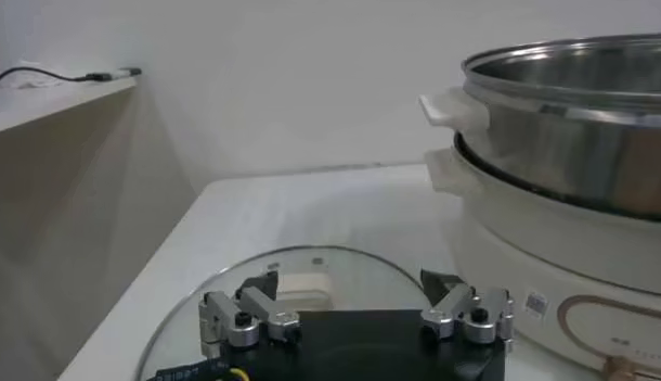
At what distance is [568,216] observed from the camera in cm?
23.7

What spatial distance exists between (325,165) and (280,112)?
13.1cm

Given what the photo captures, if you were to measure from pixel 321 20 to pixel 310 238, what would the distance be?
35.4 cm

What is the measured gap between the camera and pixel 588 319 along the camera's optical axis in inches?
10.03

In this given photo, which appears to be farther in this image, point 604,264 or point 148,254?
point 148,254

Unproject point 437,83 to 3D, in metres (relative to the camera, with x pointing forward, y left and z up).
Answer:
(0.614, -0.184, 0.185)

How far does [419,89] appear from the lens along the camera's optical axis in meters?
0.620

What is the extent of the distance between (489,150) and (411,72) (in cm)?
36.3

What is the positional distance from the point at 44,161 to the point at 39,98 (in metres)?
0.285

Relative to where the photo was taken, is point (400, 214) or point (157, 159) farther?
point (157, 159)

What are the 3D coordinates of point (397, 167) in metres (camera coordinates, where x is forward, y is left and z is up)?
(0.671, -0.125, 0.043)

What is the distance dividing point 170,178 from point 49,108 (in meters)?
0.281

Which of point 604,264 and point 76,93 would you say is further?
point 76,93

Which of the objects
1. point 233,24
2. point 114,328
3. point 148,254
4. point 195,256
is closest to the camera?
point 114,328

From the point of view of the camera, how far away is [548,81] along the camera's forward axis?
1.288 ft

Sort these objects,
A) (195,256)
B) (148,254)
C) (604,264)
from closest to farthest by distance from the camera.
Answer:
(604,264) < (195,256) < (148,254)

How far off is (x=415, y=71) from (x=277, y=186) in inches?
12.30

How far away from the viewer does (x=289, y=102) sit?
2.105 ft

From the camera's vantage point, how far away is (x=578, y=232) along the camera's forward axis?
0.781ft

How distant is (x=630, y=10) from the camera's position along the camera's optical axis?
550 mm

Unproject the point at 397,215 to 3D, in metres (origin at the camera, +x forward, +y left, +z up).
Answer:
(0.521, -0.097, -0.036)

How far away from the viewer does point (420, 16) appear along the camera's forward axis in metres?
0.569

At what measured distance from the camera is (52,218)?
77.2 centimetres
